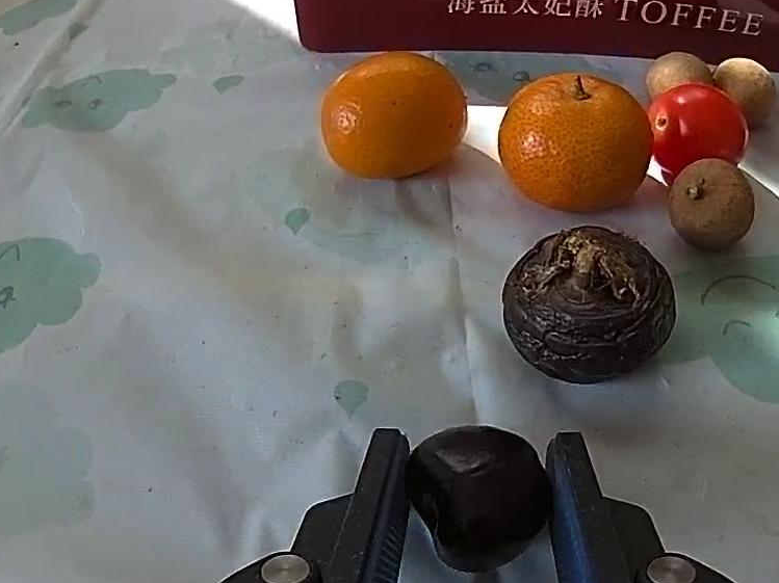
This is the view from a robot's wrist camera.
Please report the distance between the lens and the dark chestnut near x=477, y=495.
10.4 cm
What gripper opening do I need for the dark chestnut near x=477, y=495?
2.3 cm
